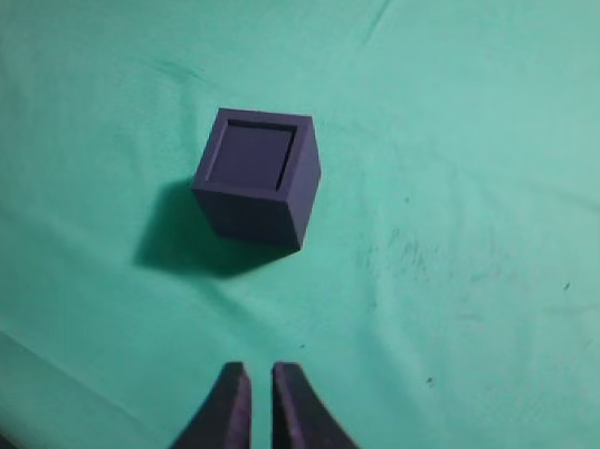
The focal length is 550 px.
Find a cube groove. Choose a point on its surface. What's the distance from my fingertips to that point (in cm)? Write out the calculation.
Where the fingertips would meet: pixel (255, 358), depth ≈ 12.1 cm
Cube groove: pixel (258, 178), depth ≈ 42.5 cm
Ahead = object depth − fingertip depth = 42.5 − 12.1 = 30.4 cm
Right of the fingertips ≈ 0.0 cm
Down from the fingertips ≈ -7.6 cm
Total distance = √(ahead² + right² + down²) = √(30.4² + 0.0² + (-7.6)²) = 31.3 cm
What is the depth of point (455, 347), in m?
0.416
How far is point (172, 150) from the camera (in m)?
0.556
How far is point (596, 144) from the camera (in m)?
0.465
